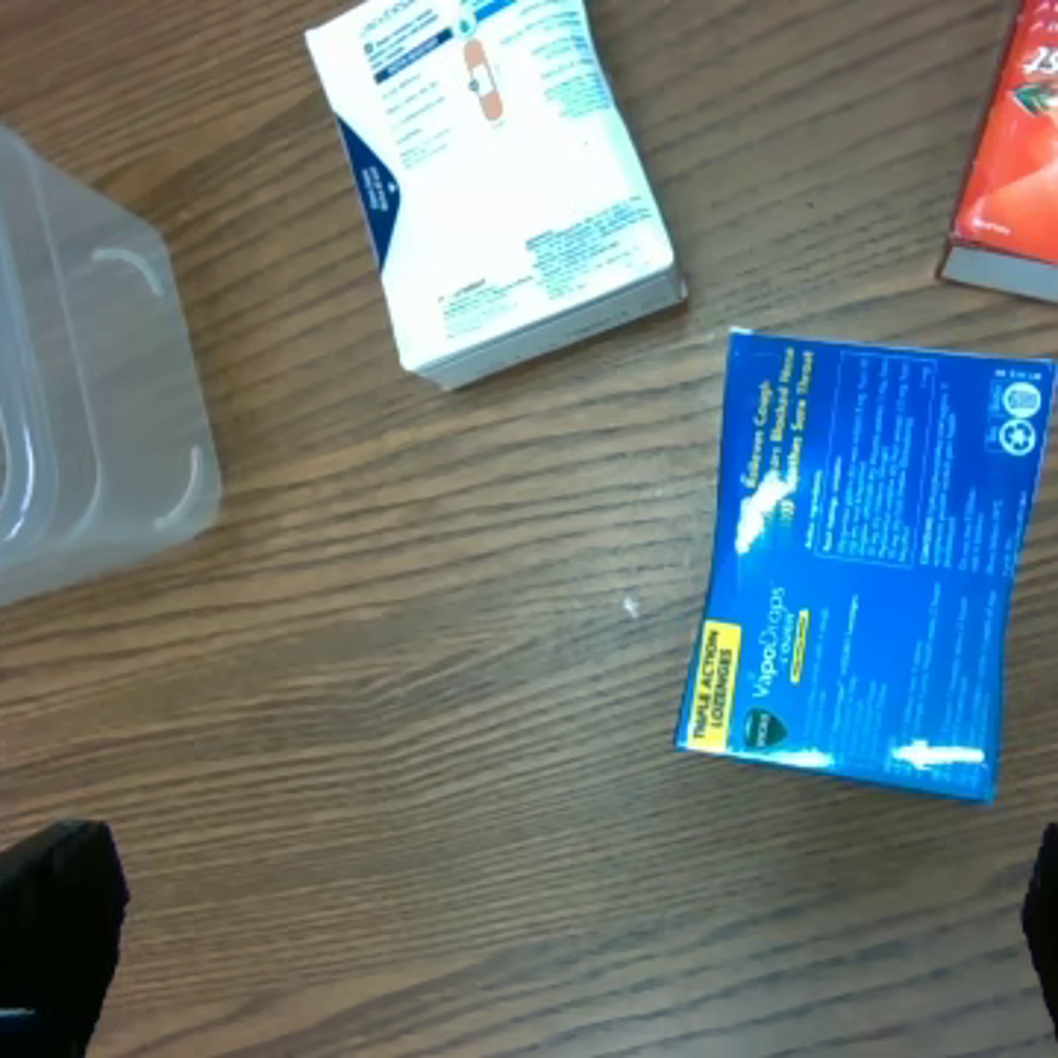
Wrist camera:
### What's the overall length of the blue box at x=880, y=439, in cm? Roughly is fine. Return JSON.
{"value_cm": 11}

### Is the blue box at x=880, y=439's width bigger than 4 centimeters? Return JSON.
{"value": true}

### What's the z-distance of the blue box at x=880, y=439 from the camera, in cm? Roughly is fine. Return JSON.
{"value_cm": 24}

